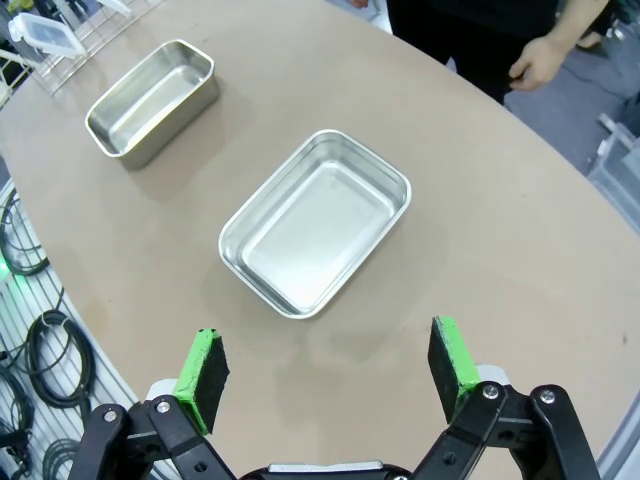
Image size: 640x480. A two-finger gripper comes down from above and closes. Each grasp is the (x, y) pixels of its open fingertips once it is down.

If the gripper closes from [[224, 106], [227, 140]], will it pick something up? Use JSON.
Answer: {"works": false, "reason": "misses"}

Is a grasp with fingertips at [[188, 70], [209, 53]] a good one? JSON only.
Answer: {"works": true}

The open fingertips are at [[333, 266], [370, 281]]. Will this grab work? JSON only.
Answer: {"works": false, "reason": "off_balance"}

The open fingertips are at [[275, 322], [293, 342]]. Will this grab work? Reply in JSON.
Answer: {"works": false, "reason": "finger_hits_object"}

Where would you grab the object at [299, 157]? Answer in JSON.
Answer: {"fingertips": [[279, 159], [298, 197]]}

